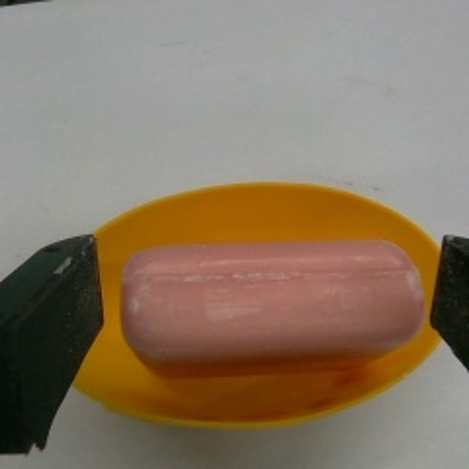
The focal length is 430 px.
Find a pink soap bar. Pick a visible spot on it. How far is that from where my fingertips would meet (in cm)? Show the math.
Where the fingertips would meet: pixel (263, 262), depth: about 11.4 cm
Pink soap bar: pixel (256, 307), depth: about 10.2 cm
Forward = object depth - fingertip depth = 10.2 - 11.4 = -1.2 cm
Right of the fingertips: about -0.2 cm
Down from the fingertips: about 1.0 cm
Straight-line distance = sqrt(forward^2 + right^2 + down^2) = sqrt((-1.2)^2 + (-0.2)^2 + 1.0^2) = 1.6 cm
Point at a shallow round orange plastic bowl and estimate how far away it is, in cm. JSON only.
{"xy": [251, 212], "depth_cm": 15.1}
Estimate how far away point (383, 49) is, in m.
0.26
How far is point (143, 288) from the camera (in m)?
0.10
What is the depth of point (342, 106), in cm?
23.9
